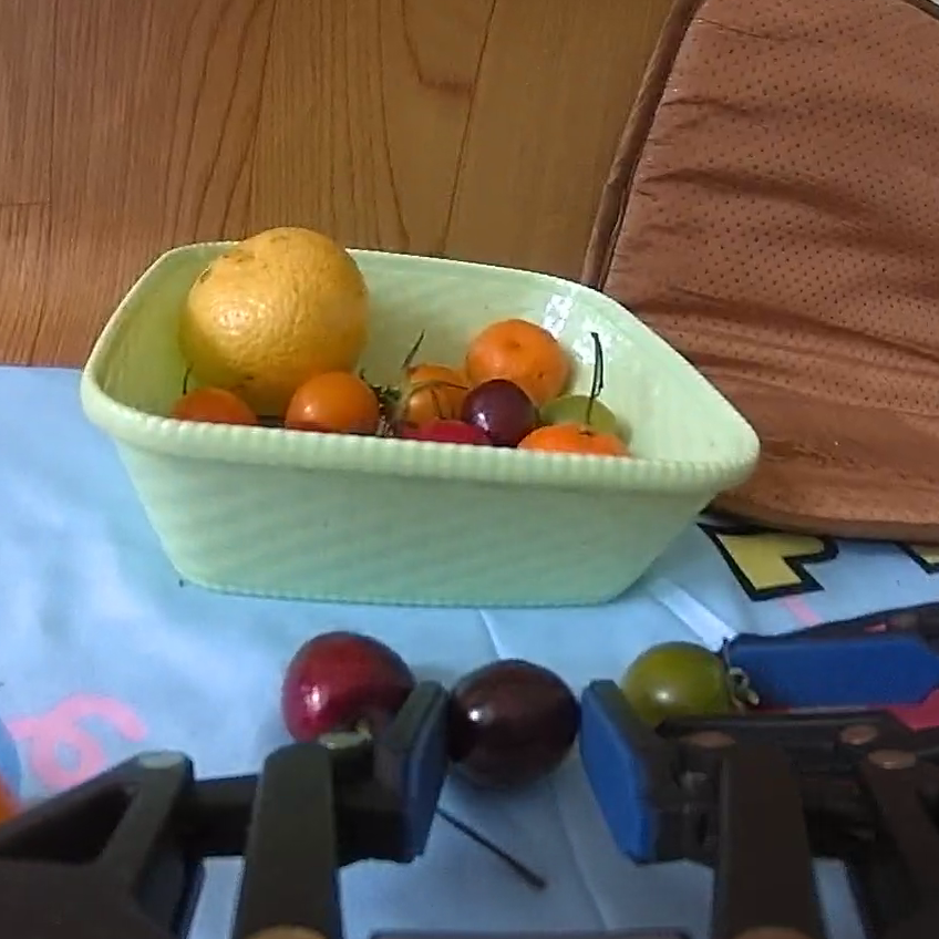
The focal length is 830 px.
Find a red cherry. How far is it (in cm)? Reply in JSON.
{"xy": [343, 681], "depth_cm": 15.6}
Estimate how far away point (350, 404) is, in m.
0.242
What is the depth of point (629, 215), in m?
0.358
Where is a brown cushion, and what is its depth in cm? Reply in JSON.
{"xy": [862, 249], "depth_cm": 39.5}
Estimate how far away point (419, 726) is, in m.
0.130
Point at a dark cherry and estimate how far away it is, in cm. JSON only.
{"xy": [514, 721], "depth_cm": 14.7}
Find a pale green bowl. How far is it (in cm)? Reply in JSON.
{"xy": [396, 526], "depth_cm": 18.6}
